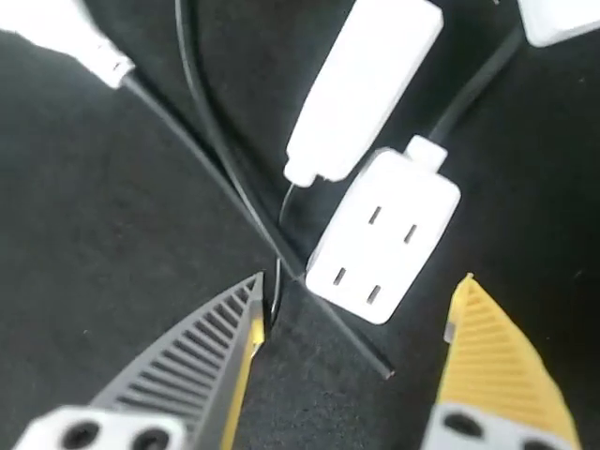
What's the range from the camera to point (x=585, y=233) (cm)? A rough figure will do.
14 centimetres
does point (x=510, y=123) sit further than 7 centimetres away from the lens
Yep
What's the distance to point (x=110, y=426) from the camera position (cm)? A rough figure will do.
7 centimetres
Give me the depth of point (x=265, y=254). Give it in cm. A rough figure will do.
15 centimetres
